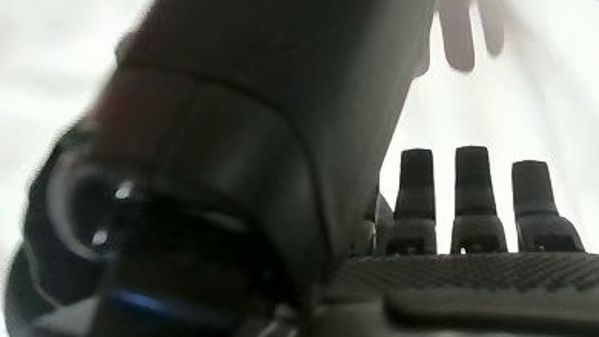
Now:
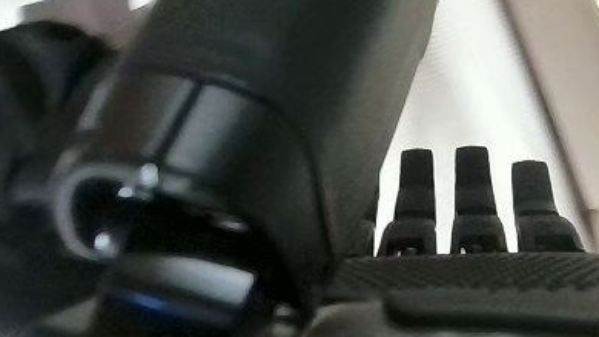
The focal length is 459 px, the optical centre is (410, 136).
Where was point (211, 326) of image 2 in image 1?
on the gripper
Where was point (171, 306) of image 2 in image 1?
on the gripper
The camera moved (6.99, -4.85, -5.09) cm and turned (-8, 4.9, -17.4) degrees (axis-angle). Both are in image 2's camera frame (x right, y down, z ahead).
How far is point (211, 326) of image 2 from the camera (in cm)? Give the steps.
In image 1: it moves with the camera, so can't triangulate
Estimated depth ≈ 5.0 cm
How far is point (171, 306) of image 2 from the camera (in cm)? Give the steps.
In image 1: it moves with the camera, so can't triangulate
Estimated depth ≈ 5.0 cm
